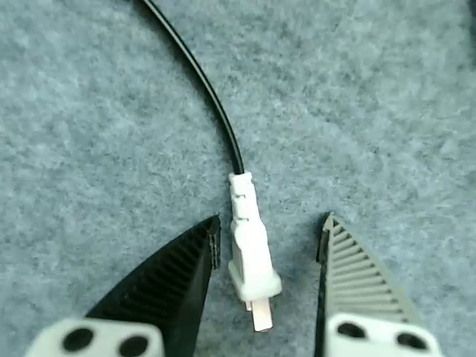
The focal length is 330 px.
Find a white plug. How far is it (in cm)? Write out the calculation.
Location: (256, 282)
Edges: (230, 189), (269, 328)
Apparent span = sqrt((269 - 230)^2 + (328 - 189)^2) = 144 px
Actual span: about 5.1 cm
Distance = focal length * actual span / apparent span = 330 * 5.1 / 144 = 11.7 cm
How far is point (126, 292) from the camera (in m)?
0.089
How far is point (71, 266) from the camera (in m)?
0.127
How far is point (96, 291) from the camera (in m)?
0.130
